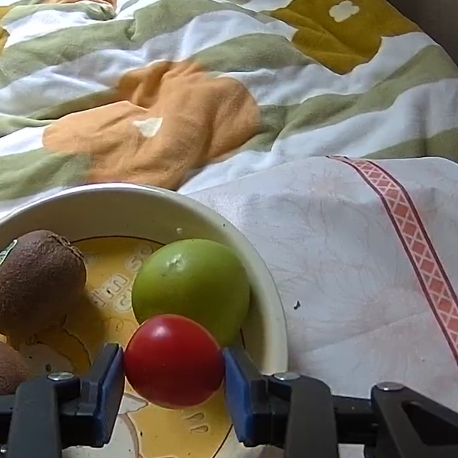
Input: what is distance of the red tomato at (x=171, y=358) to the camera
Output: ~13 centimetres
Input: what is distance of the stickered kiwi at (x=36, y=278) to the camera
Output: ~23 centimetres
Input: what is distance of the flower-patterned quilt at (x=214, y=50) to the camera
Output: ~65 centimetres
